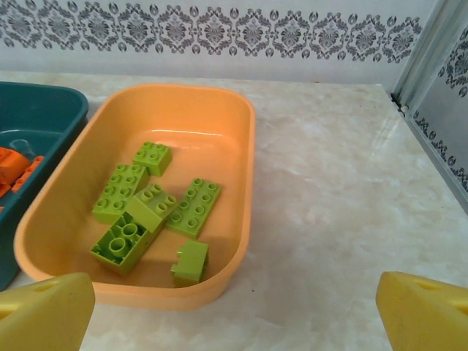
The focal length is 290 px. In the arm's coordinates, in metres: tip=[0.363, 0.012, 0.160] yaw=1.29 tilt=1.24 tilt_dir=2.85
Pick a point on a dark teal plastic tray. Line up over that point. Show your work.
Dark teal plastic tray: pixel (42, 117)
Spot straight below the gripper: below the image
Error right in the image ~ -0.229 m
Error up in the image ~ 0.256 m
Image right, in the arm's axes = (cos(yaw), sin(yaw)) = (cos(1.29), sin(1.29)) = (0.277, 0.961)
Image up, in the arm's axes = (-sin(yaw), cos(yaw)) = (-0.961, 0.277)
Move = error right * image right + error up * image up = -0.229 * (0.277, 0.961) + 0.256 * (-0.961, 0.277) = (-0.309, -0.149) m
New position = tip + move = (0.363, 0.012) + (-0.309, -0.149) = (0.054, -0.137) m
Length of the move = sqrt((-0.309)**2 + (-0.149)**2) = 0.343 m
Already lined up (within 0.02 m)? 0.343 >= 0.02, so no
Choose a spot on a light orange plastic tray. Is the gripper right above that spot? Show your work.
Light orange plastic tray: pixel (207, 123)
Spot straight below the gripper: below the image
Error right in the image ~ -0.031 m
Error up in the image ~ 0.265 m
Image right, in the arm's axes = (cos(yaw), sin(yaw)) = (cos(1.29), sin(1.29)) = (0.277, 0.961)
Image up, in the arm's axes = (-sin(yaw), cos(yaw)) = (-0.961, 0.277)
Move = error right * image right + error up * image up = -0.031 * (0.277, 0.961) + 0.265 * (-0.961, 0.277) = (-0.263, 0.044) m
New position = tip + move = (0.363, 0.012) + (-0.263, 0.044) = (0.100, 0.056) m
Length of the move = sqrt((-0.263)**2 + 0.044**2) = 0.267 m
Lined up (within 0.02 m)? 0.267 >= 0.02, so no
